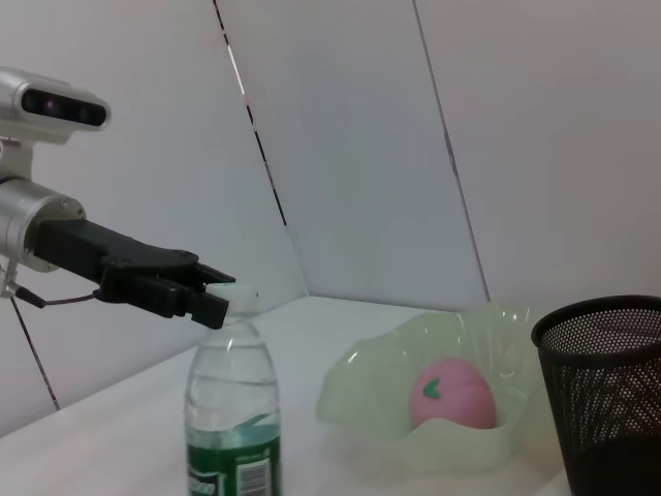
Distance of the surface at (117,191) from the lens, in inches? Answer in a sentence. I'd estimate 33.9 inches.
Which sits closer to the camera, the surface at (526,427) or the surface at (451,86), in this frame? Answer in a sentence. The surface at (526,427) is closest.
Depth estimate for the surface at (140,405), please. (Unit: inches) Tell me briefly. 29.7 inches.
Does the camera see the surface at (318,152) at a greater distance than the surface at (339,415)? yes
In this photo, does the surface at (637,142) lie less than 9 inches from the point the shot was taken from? no
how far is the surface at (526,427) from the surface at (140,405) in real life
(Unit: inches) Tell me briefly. Around 19.6 inches.
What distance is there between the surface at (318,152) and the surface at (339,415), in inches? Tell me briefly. Roughly 17.4 inches in a straight line.
